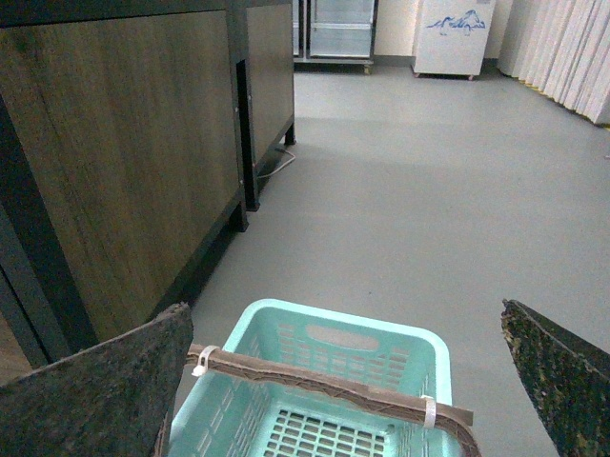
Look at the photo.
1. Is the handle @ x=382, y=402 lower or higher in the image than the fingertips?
The handle @ x=382, y=402 is lower in the image.
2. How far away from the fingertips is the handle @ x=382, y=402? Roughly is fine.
The fingertips are 0.23 metres from the handle @ x=382, y=402.
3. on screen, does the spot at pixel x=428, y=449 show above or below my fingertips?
The spot at pixel x=428, y=449 appears below the fingertips in the photo.
